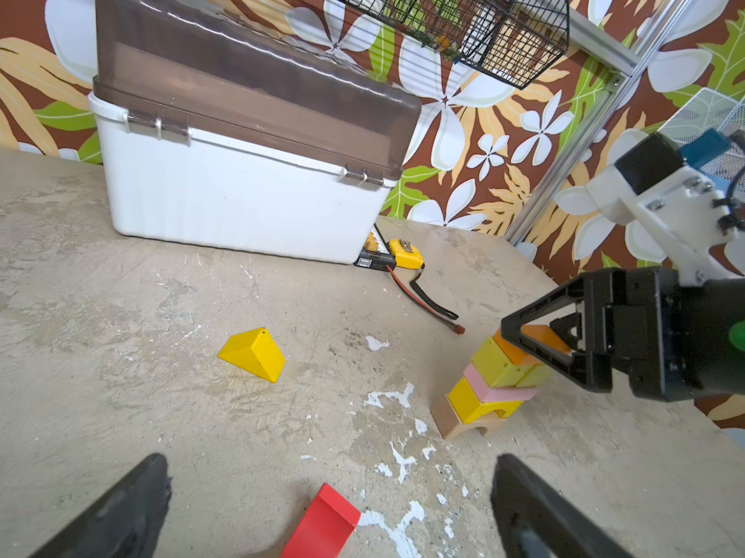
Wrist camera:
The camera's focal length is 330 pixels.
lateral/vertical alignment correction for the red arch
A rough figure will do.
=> 0.01 m to the left, 0.14 m down.
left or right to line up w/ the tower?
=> Right.
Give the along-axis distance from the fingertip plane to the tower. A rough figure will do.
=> 0.15 m.
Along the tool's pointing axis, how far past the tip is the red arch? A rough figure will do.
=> 0.06 m.
